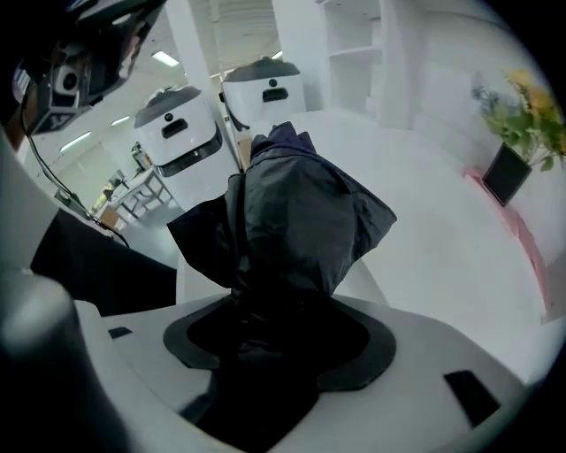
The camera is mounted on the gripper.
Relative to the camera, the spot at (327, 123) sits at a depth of 33.6 cm.
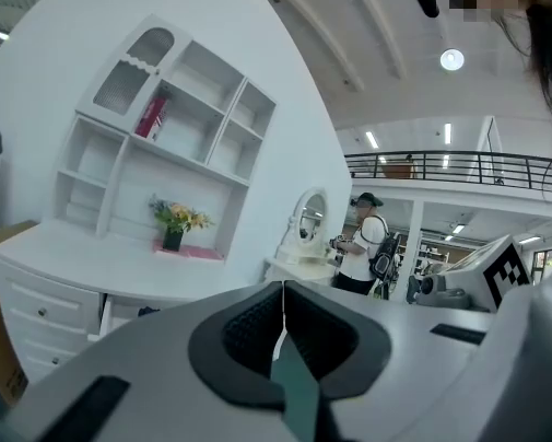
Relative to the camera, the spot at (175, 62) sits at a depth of 57.0 cm.
